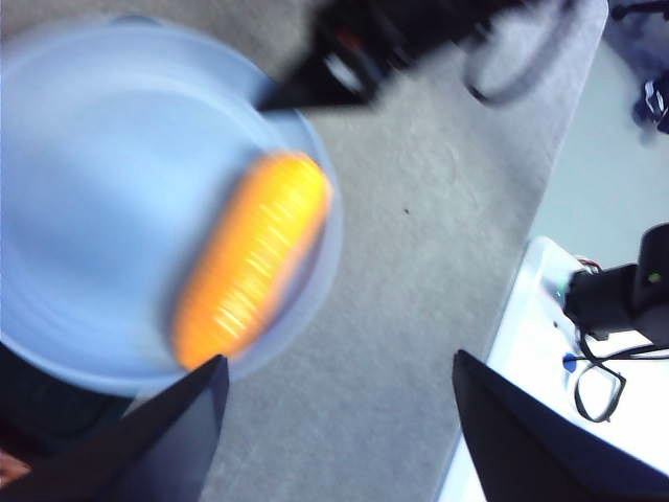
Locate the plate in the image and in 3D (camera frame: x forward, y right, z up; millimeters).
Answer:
[95,188], at (283, -146, 37)

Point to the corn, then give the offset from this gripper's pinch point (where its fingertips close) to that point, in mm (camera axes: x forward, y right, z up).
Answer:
[252, 256], offset (174, -57, 26)

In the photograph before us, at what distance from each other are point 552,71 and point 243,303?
0.482 meters

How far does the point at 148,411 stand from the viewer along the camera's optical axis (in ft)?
0.299

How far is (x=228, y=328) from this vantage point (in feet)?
0.953

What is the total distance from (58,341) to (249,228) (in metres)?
0.121

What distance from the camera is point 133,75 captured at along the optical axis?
311 millimetres

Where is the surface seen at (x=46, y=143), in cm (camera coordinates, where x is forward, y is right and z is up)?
(27.7, -17.2, 6.3)

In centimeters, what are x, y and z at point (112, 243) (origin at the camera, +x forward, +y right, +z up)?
(28.1, -13.5, 0.5)

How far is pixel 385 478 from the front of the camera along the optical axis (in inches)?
13.74

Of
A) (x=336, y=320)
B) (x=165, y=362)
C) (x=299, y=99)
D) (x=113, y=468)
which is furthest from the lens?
(x=336, y=320)

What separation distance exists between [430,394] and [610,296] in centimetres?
19.4

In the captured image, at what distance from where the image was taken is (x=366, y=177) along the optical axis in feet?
1.338

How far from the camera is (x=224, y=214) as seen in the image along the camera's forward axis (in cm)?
32.2

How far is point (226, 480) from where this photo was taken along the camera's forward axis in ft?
0.988

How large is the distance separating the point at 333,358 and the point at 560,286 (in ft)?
0.860

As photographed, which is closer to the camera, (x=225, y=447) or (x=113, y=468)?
(x=113, y=468)

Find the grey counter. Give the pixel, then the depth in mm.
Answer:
[439,231], 429 mm

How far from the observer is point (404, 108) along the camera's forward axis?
447 mm

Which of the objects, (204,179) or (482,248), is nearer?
(204,179)
